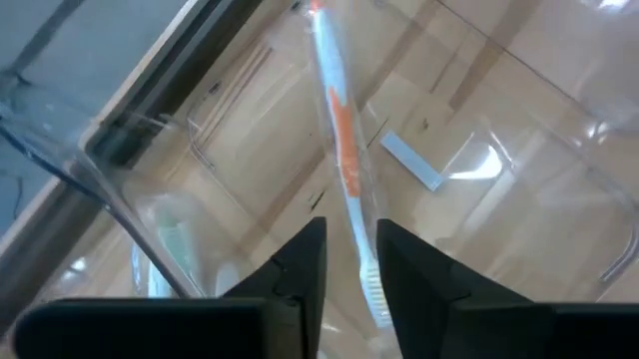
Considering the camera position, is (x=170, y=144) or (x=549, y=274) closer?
(x=549, y=274)

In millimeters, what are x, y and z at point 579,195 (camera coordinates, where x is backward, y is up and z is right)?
(-161, -7, 130)

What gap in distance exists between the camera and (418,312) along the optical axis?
0.228 feet

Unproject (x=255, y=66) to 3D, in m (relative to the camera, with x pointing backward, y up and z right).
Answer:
(-0.193, 0.070, -0.040)

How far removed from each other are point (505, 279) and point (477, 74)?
0.109 metres

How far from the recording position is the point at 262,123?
0.617ft

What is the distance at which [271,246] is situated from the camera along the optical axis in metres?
0.178

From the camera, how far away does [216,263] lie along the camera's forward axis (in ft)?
0.569

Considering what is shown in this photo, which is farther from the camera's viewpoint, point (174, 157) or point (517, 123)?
point (174, 157)

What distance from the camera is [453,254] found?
6.51 inches

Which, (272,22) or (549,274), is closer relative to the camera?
(549,274)

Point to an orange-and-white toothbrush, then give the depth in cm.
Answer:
[342,150], 17.7 cm

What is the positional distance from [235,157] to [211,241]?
0.164 ft

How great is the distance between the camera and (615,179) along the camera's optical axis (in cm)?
15.9

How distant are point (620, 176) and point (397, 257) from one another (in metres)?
0.154

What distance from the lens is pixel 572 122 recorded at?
166 millimetres

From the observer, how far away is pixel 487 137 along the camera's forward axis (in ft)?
0.560

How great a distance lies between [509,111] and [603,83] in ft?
0.159
